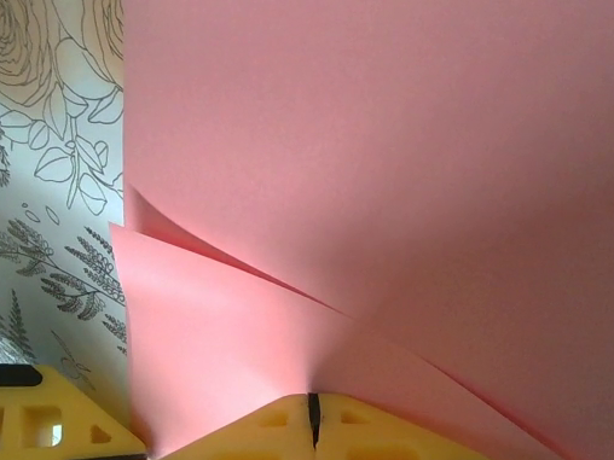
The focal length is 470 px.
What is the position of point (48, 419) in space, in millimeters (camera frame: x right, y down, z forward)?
(-72, 53, 130)

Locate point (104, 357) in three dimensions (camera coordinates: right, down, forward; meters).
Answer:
(-0.058, 0.037, 0.135)

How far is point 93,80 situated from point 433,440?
3.49 inches

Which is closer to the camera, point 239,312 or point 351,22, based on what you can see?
point 351,22

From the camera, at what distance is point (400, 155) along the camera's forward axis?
0.214 ft

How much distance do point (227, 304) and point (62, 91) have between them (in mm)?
56

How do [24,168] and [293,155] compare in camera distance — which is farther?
[24,168]

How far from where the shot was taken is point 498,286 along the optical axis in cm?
6.5

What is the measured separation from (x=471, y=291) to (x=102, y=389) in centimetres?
12.2

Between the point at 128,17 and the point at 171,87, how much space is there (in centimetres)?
1.4

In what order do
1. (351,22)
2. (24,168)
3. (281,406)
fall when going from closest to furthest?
1. (351,22)
2. (281,406)
3. (24,168)

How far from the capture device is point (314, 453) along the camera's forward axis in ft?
0.220

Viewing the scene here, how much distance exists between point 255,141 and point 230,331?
0.042 m

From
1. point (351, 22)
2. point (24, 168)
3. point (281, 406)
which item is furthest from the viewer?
point (24, 168)

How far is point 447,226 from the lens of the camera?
6.5cm

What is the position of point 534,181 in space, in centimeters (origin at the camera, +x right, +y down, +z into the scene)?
(2.8, -0.6, 5.7)

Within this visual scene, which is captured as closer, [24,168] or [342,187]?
[342,187]

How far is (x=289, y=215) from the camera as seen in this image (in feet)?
0.261

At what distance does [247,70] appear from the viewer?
0.240 feet

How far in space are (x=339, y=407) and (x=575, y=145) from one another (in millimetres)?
56

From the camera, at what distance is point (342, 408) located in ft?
0.271

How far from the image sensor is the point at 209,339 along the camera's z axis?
0.103 metres

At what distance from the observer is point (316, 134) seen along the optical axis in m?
0.071
